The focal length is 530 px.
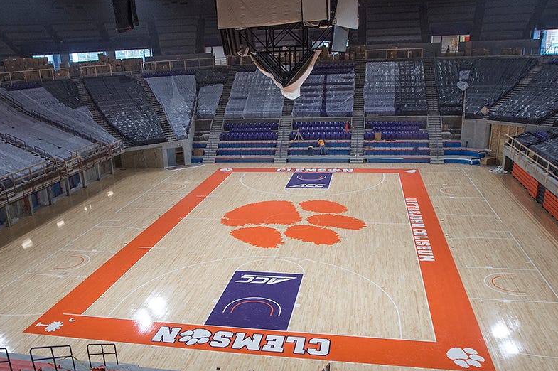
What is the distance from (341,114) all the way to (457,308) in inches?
713

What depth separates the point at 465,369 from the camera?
928cm

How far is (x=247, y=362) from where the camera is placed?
9487 mm

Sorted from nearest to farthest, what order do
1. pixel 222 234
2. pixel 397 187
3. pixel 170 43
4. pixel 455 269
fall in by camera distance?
1. pixel 455 269
2. pixel 222 234
3. pixel 397 187
4. pixel 170 43

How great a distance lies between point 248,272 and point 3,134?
1389 centimetres

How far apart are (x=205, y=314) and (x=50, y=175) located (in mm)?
11171

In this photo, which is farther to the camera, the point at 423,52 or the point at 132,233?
the point at 423,52

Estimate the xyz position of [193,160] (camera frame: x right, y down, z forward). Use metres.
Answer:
(-4.42, -1.22, 27.18)

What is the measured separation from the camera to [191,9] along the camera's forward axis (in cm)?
3658

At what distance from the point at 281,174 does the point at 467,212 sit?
28.4 ft

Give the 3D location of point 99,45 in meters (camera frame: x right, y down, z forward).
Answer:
(-12.33, -9.47, 36.77)

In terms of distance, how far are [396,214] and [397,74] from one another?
1424cm

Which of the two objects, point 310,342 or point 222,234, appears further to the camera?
point 222,234

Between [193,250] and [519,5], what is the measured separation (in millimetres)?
27506

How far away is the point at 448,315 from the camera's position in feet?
36.8

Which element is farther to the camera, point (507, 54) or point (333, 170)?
point (507, 54)

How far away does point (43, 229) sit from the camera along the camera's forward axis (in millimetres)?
17122

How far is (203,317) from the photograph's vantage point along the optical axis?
1111cm

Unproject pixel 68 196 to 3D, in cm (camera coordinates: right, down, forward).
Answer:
(-864, 48, 2119)

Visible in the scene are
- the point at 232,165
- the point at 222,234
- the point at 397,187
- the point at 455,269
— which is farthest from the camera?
the point at 232,165

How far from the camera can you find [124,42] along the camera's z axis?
3703 cm

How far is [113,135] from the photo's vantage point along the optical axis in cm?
2605

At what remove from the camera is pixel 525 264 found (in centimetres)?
1381
